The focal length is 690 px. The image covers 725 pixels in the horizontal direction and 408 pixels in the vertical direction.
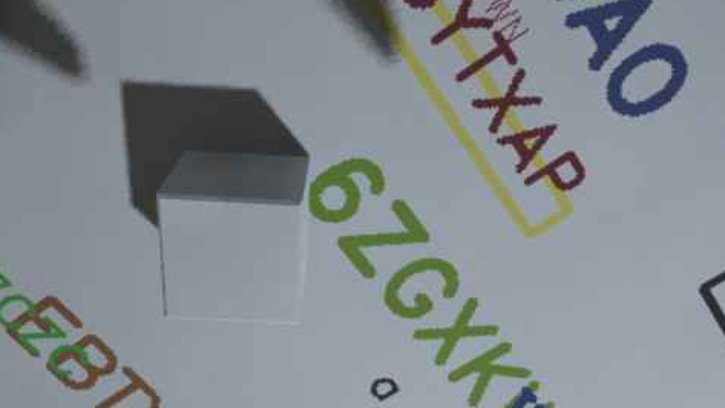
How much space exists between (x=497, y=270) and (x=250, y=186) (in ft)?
0.302

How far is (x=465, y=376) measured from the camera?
9.86 inches

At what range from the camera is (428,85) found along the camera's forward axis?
0.686 feet

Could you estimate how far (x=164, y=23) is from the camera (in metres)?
0.202

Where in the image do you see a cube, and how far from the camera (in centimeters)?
[235,236], 18.6 centimeters

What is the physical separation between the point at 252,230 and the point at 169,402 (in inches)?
4.08

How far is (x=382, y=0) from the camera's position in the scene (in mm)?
200

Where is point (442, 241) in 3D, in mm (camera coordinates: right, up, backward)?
(27, -12, -229)

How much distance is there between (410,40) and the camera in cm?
20.4

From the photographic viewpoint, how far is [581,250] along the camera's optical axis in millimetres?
231

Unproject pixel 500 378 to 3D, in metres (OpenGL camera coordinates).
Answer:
(0.051, -0.064, -0.251)

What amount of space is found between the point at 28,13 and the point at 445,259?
14.6 cm

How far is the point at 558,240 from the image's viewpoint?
23.0 centimetres

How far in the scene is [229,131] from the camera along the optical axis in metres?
0.214
